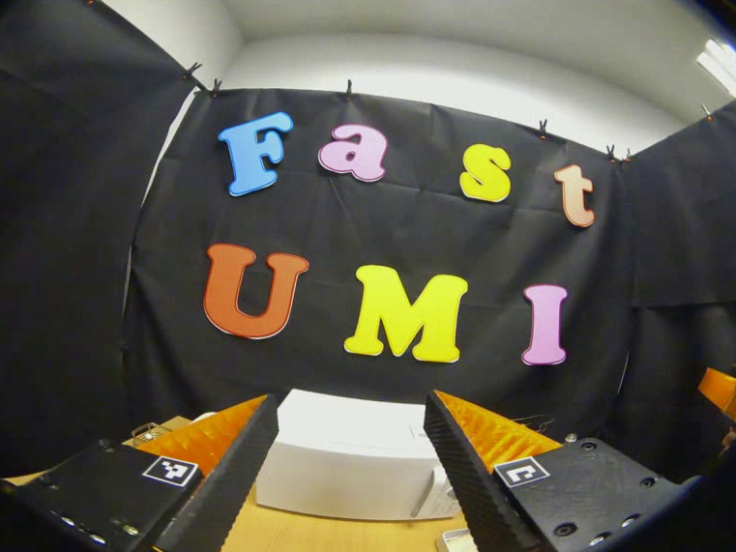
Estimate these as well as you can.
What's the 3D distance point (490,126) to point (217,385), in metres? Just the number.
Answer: 1.405
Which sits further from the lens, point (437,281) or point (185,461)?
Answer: point (437,281)
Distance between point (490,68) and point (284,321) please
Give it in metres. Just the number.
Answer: 2.080
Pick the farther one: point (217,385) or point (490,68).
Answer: point (490,68)
